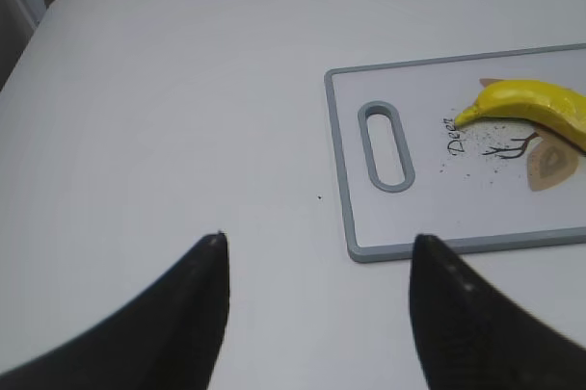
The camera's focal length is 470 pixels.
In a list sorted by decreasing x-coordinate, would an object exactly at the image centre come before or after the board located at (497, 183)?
After.
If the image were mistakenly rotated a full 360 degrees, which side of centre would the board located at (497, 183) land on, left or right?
Right.
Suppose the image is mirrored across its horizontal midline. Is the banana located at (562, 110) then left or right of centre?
Right.
